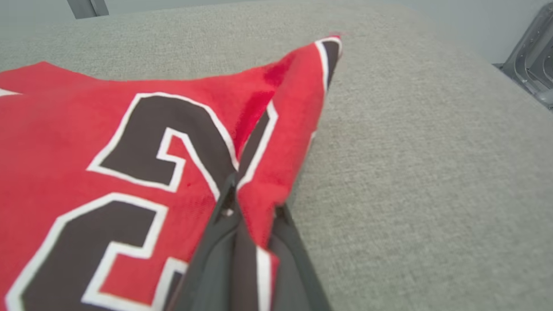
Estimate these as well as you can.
For this image, determine the depth of the point at (x=504, y=91).
A. 13.4 inches B. 22.6 inches C. 7.9 inches
Answer:
C
Calculate the distance from the point at (x=504, y=91) to the point at (x=429, y=45).
A. 5.0 inches B. 2.7 inches
Answer:
B
What's the straight distance from the point at (x=27, y=10) over to the point at (x=200, y=31)?
A. 19.1 inches B. 39.7 inches
Answer:
A
Note to self: check how much farther the point at (x=451, y=10) is from the camera than the point at (x=452, y=224).
A. 44.2 inches B. 20.4 inches C. 30.0 inches
Answer:
B
Report the point-to-point distance between the point at (x=455, y=134) and the point at (x=452, y=224).
A. 1.4 inches B. 2.4 inches
Answer:
B
